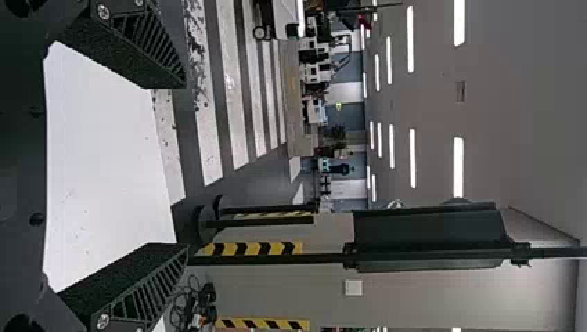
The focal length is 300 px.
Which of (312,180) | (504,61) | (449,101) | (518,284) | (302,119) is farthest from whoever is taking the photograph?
(312,180)

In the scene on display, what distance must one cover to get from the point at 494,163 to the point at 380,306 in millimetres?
1909

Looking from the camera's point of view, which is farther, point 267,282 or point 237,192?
point 237,192

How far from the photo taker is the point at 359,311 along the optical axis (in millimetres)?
2323

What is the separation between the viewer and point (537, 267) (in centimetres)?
212.4

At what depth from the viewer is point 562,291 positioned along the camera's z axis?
84.24 inches

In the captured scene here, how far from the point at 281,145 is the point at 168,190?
4.089 metres

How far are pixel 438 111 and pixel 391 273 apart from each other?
10.627 feet

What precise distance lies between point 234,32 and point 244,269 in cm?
261.4

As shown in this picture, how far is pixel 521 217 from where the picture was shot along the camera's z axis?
251.1 centimetres

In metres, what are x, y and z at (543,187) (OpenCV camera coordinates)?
(1.932, 0.179, 2.348)

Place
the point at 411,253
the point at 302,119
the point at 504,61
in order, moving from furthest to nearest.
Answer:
the point at 302,119 > the point at 504,61 > the point at 411,253

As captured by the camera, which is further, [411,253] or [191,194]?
[191,194]

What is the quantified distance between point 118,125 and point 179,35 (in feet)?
6.542

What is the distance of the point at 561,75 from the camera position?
2104 millimetres

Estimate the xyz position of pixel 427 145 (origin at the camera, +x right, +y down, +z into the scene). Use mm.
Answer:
(2290, -335, 5333)

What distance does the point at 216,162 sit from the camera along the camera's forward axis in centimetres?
276.7

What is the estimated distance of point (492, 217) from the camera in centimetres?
147.2

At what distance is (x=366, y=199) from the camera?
49.668ft

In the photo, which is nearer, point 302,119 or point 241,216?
point 241,216

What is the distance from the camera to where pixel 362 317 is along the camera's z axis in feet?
7.626

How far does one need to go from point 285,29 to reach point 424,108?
2826 millimetres

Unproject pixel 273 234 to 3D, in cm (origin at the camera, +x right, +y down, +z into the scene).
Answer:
(-21.7, 61.1, 263.3)
